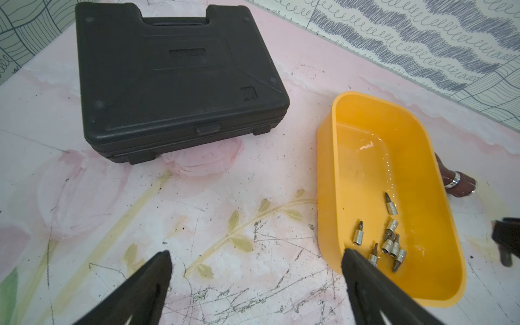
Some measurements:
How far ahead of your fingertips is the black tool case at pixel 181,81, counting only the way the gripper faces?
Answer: about 16.3 cm
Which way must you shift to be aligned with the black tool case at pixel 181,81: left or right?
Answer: left
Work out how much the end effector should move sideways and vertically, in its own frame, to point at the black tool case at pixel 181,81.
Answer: left by 8.6 cm; up by 6.6 cm
